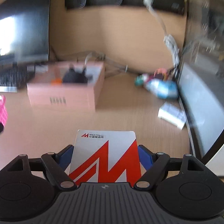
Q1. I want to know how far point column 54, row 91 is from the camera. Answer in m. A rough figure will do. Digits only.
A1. 0.30

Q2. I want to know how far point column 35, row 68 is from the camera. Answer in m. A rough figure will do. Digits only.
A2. 0.57

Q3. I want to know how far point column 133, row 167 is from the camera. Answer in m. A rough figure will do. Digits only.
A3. 0.10

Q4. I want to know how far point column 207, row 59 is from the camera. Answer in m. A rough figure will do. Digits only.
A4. 0.27

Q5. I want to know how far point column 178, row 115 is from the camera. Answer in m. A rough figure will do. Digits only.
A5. 0.30

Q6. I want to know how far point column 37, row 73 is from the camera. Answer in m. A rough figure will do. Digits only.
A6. 0.55

